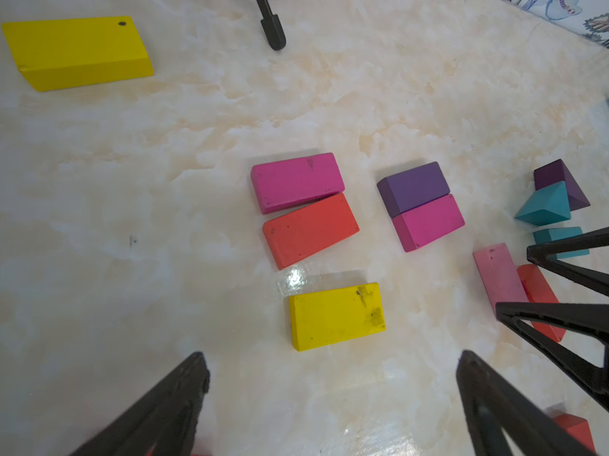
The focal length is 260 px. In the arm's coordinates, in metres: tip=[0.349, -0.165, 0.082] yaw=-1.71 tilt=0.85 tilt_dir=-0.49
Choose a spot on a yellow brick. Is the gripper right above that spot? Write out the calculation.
Yellow brick: at (336, 315)
Spot straight below the gripper: (296, 347)
Offset right in the picture ≈ 0.024 m
Offset up in the picture ≈ 0.015 m
Picture right, in the arm's axes = (cos(yaw), sin(yaw)) = (cos(-1.71), sin(-1.71)) = (-0.139, -0.990)
Picture up, in the arm's axes = (-sin(yaw), cos(yaw)) = (0.990, -0.139)
Move = offset right × picture right + offset up × picture up = 0.024 × (-0.139, -0.990) + 0.015 × (0.990, -0.139) = (0.012, -0.026) m
New position = tip + move = (0.349, -0.165) + (0.012, -0.026) = (0.361, -0.191) m
Distance to move = √(0.012² + (-0.026)²) = 0.029 m
Lined up (within 0.02 m)? 0.029 ≥ 0.02, so no
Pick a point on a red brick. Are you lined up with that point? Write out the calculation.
Red brick: at (310, 228)
Spot straight below the gripper: (296, 347)
Offset right in the picture ≈ 0.006 m
Offset up in the picture ≈ 0.066 m
Picture right, in the arm's axes = (cos(yaw), sin(yaw)) = (cos(-1.71), sin(-1.71)) = (-0.139, -0.990)
Picture up, in the arm's axes = (-sin(yaw), cos(yaw)) = (0.990, -0.139)
Move = offset right × picture right + offset up × picture up = 0.006 × (-0.139, -0.990) + 0.066 × (0.990, -0.139) = (0.065, -0.015) m
New position = tip + move = (0.349, -0.165) + (0.065, -0.015) = (0.414, -0.180) m
Distance to move = √(0.065² + (-0.015)²) = 0.067 m
Lined up (within 0.02 m)? 0.067 ≥ 0.02, so no
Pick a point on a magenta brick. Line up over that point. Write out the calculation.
Magenta brick: at (296, 182)
Spot straight below the gripper: (296, 347)
Offset right in the picture ≈ -0.004 m
Offset up in the picture ≈ 0.096 m
Picture right, in the arm's axes = (cos(yaw), sin(yaw)) = (cos(-1.71), sin(-1.71)) = (-0.139, -0.990)
Picture up, in the arm's axes = (-sin(yaw), cos(yaw)) = (0.990, -0.139)
Move = offset right × picture right + offset up × picture up = -0.004 × (-0.139, -0.990) + 0.096 × (0.990, -0.139) = (0.096, -0.009) m
New position = tip + move = (0.349, -0.165) + (0.096, -0.009) = (0.445, -0.174) m
Distance to move = √(0.096² + (-0.009)²) = 0.096 m
Lined up already (within 0.02 m)? 0.096 ≥ 0.02, so no
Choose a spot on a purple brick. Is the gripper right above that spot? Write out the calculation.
Purple brick: at (411, 188)
Spot straight below the gripper: (296, 347)
Offset right in the picture ≈ 0.089 m
Offset up in the picture ≈ 0.107 m
Picture right, in the arm's axes = (cos(yaw), sin(yaw)) = (cos(-1.71), sin(-1.71)) = (-0.139, -0.990)
Picture up, in the arm's axes = (-sin(yaw), cos(yaw)) = (0.990, -0.139)
Move = offset right × picture right + offset up × picture up = 0.089 × (-0.139, -0.990) + 0.107 × (0.990, -0.139) = (0.094, -0.103) m
New position = tip + move = (0.349, -0.165) + (0.094, -0.103) = (0.443, -0.268) m
Distance to move = √(0.094² + (-0.103)²) = 0.139 m
Lined up (within 0.02 m)? 0.139 ≥ 0.02, so no
